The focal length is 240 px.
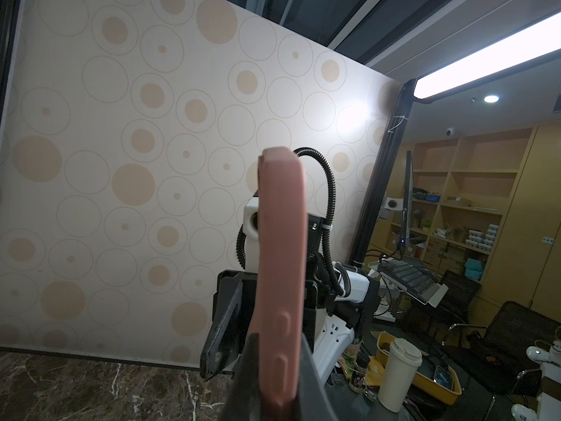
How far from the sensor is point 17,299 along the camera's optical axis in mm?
597

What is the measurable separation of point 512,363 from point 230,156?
276.7 cm

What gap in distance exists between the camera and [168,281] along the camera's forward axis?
2.233 feet

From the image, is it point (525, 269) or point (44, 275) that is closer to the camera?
point (44, 275)

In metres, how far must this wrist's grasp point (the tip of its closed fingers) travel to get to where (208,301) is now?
0.694

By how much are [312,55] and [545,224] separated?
333.1 cm

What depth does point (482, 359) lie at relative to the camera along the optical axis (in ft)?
6.832

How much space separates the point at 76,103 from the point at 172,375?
2.288ft

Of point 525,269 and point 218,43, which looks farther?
point 525,269

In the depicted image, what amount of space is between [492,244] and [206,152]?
3.704 meters

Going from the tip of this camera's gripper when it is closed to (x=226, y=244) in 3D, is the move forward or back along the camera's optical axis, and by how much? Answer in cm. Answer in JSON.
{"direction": "forward", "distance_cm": 61.1}

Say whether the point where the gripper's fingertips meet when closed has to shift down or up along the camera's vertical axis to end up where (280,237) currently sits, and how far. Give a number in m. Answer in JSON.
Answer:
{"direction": "up", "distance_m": 0.045}

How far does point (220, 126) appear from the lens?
2.144 ft

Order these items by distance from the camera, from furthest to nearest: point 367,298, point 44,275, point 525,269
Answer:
point 525,269
point 44,275
point 367,298

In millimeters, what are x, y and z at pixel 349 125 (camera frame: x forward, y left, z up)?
(739, -212, 247)

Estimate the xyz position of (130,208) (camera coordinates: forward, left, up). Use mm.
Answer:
(630, 410, 6)

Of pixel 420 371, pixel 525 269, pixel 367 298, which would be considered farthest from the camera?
pixel 525 269

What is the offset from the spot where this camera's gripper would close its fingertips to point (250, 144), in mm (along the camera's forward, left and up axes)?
(586, 85, 229)

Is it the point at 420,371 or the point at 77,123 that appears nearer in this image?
the point at 77,123

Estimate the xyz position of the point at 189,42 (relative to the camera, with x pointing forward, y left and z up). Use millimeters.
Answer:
(606, 238, 410)

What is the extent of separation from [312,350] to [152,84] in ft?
2.218

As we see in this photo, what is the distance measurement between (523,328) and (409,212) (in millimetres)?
2469

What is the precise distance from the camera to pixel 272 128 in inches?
27.05

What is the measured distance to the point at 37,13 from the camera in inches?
20.84

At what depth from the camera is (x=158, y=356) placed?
70.3cm

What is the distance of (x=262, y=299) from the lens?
62 mm

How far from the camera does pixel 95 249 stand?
0.624 m
